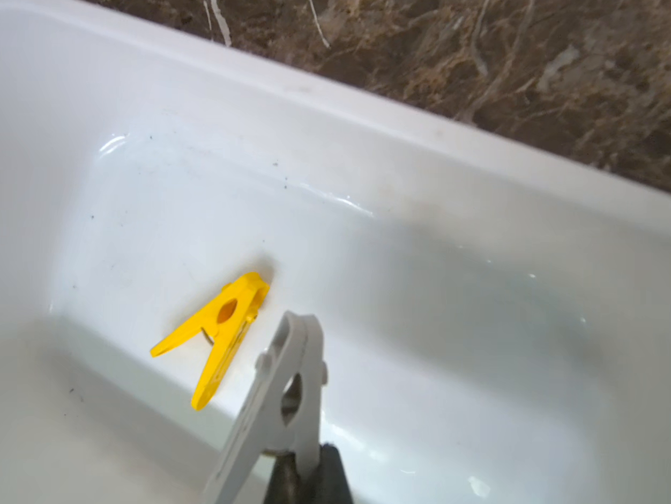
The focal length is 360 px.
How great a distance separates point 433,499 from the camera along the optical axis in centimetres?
13.1

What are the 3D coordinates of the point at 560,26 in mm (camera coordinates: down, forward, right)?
(-69, 127, 73)

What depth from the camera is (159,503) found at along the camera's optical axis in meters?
0.142

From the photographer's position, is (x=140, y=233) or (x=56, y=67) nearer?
(x=56, y=67)

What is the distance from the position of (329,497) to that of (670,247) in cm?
7.6

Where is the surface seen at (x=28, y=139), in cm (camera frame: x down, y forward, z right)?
(-4.0, 12.9, -11.7)

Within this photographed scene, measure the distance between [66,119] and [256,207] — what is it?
3.20 inches

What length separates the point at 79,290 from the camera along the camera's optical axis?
0.161 m

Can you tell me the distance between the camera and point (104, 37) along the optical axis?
0.282 feet

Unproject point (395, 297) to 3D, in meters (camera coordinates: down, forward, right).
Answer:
(0.016, 0.132, 0.021)

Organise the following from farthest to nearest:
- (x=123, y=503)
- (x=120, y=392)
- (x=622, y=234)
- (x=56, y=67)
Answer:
(x=120, y=392)
(x=123, y=503)
(x=56, y=67)
(x=622, y=234)

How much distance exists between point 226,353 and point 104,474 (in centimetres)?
7.6

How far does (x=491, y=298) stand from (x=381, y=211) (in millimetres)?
46

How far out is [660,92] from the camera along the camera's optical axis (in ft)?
0.400

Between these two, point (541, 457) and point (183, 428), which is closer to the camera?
point (541, 457)

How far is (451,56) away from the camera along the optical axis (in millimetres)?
133

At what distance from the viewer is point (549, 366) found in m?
0.123

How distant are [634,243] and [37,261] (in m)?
0.205

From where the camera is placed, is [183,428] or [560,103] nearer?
[560,103]

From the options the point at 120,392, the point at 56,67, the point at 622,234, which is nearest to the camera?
the point at 622,234

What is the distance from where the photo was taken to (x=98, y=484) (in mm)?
138

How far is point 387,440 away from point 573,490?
0.058 m

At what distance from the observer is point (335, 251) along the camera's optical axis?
0.136 m
